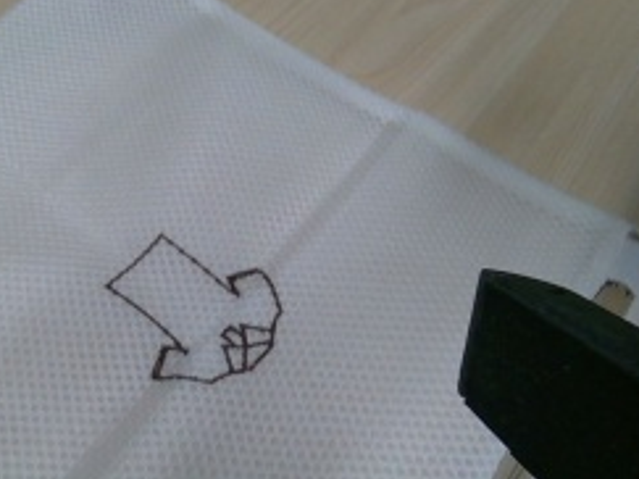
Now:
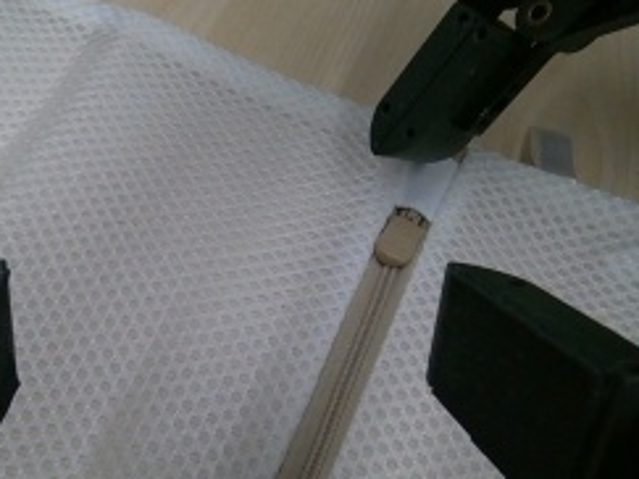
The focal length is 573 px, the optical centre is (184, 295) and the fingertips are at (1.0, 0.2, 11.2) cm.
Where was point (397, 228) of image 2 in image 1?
[607, 296]
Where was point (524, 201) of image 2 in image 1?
out of view
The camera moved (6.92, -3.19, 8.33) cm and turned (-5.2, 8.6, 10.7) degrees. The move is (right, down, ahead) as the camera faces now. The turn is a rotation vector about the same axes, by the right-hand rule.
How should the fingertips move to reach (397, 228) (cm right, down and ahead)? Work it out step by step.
Match in image 1: (607, 296)
Lens distortion: small
Corrected for the turn = (607, 296) rotated by (5.2, -8.6, -10.7) degrees = (479, 182)
Shift in x = 479 − 397 = 82 px
Pixels from centre = 479 − 184 = 295 px
Depth = (focal length × move right − pixels from centre × move ahead) ÷ shift = (573 × 6.92 − 295 × 8.33) ÷ 82 = (3965.16 − 2457.35) ÷ 82 = 1507.81 ÷ 82 = 18.4 cm
Right of the camera = (x − centre x) × depth ÷ focal length = (397 − 184) × 18.4 ÷ 573 = 6.8 cm
Down from the camera = (y − centre y) × depth ÷ focal length = (228 − 295) × 18.4 ÷ 573 = -2.2 cm
From the fingertips = (right, down, depth) − fingertips = (6.8, -2.2, 18.4) − (1.0, 0.2, 11.2) = (5.8, -2.4, 7.2) cm
Between the fingers? no
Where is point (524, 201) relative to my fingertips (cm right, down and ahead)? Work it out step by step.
Match in image 1: out of view, so can't triangulate
Estimated depth ≈ 17.6 cm
Right of the camera ≈ 10.6 cm
Down from the camera ≈ -2.9 cm
From the fingertips = (right, down, depth) − fingertips = (10.6, -2.9, 17.6) − (1.0, 0.2, 11.2) = (9.6, -3.1, 6.4) cm
Between the fingers? no
